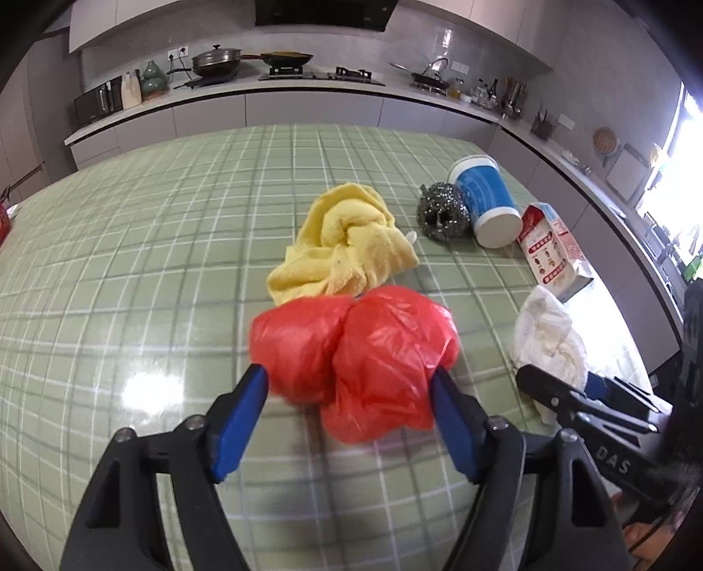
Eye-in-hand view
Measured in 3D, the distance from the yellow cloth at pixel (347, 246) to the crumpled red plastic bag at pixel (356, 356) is 8.6 centimetres.
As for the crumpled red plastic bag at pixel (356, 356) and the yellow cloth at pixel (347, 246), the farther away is the yellow cloth.
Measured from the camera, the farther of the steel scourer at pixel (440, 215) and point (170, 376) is the steel scourer at pixel (440, 215).
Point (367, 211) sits 16.4 centimetres from the camera.
